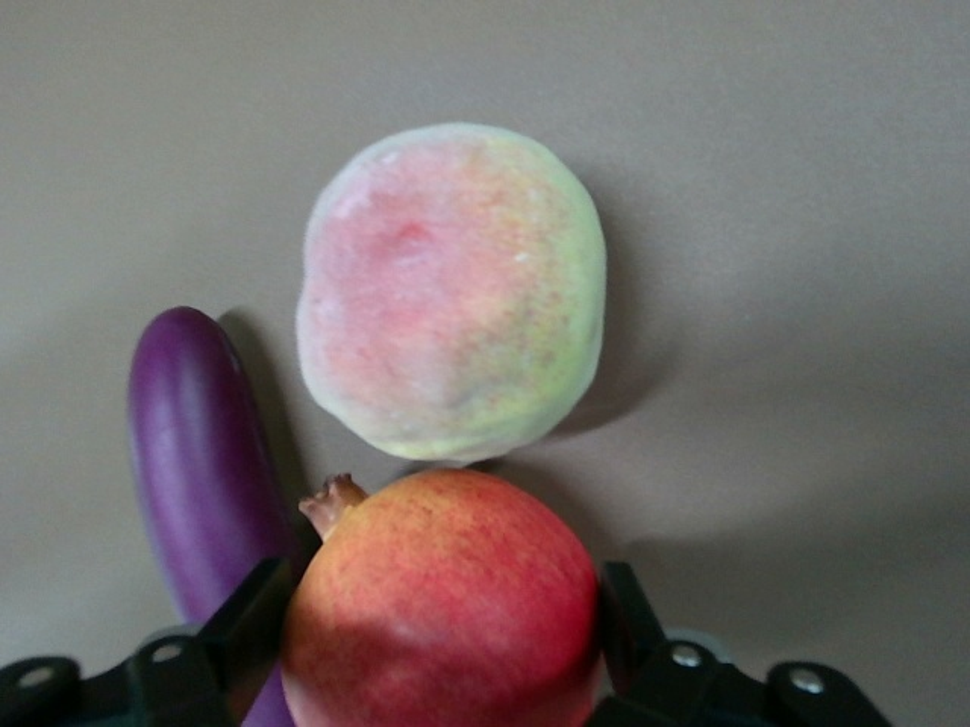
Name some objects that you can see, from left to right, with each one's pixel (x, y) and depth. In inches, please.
purple eggplant: [212, 505], 6.8 in
pink green peach: [452, 300], 4.6 in

